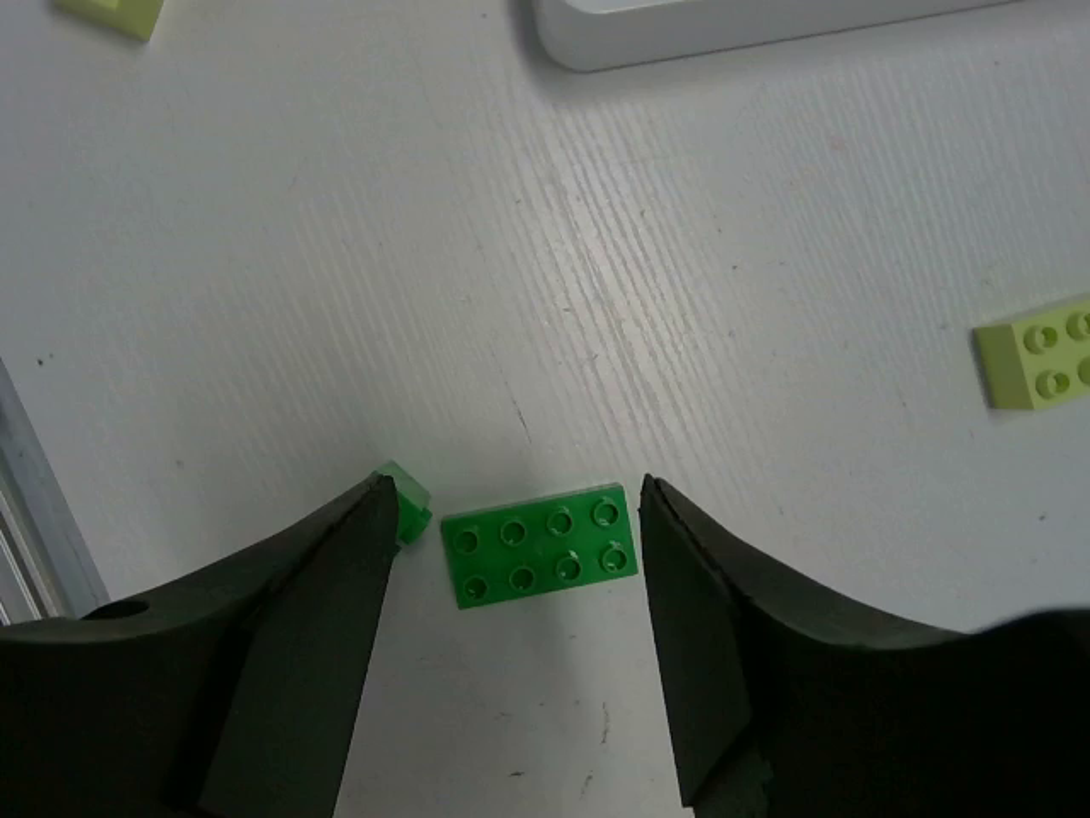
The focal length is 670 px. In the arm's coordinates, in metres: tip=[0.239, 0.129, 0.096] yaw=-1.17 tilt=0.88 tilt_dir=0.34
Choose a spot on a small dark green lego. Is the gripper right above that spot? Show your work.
Small dark green lego: at (566, 541)
Where the gripper would land: (507, 464)
Offset right in the image: about 0.020 m
Offset up in the image: about -0.026 m
Image right, in the arm's axes = (cos(yaw), sin(yaw)) = (cos(-1.17), sin(-1.17)) = (0.390, -0.921)
Image up, in the arm's axes = (-sin(yaw), cos(yaw)) = (0.921, 0.390)
Move = offset right * image right + offset up * image up = 0.020 * (0.390, -0.921) + (-0.026) * (0.921, 0.390) = (-0.016, -0.029) m
New position = tip + move = (0.239, 0.129) + (-0.016, -0.029) = (0.223, 0.100) m
Length of the move = sqrt((-0.016)^2 + (-0.029)^2) = 0.033 m
Lined up (within 0.02 m)? 0.033 >= 0.02, so no
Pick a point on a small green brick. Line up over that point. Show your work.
Small green brick: at (1034, 357)
Where the gripper would land: (507, 464)
Offset right in the image: about 0.179 m
Offset up in the image: about 0.039 m
Image right, in the arm's axes = (cos(yaw), sin(yaw)) = (cos(-1.17), sin(-1.17)) = (0.390, -0.921)
Image up, in the arm's axes = (-sin(yaw), cos(yaw)) = (0.921, 0.390)
Move = offset right * image right + offset up * image up = 0.179 * (0.390, -0.921) + 0.039 * (0.921, 0.390) = (0.106, -0.150) m
New position = tip + move = (0.239, 0.129) + (0.106, -0.150) = (0.345, -0.021) m
Length of the move = sqrt(0.106^2 + (-0.150)^2) = 0.184 m
Lined up before moving (within 0.02 m)? 0.184 >= 0.02, so no
